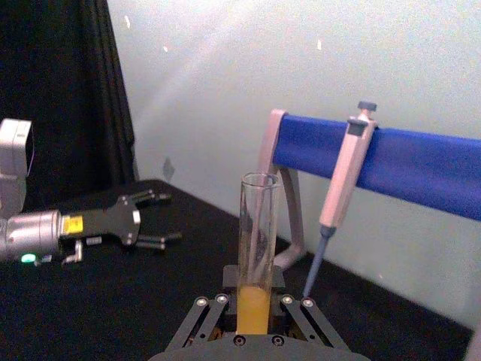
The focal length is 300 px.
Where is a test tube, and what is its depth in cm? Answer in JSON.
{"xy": [256, 266], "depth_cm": 12.9}
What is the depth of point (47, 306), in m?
0.435
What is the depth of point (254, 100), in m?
0.576
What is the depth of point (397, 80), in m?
0.385
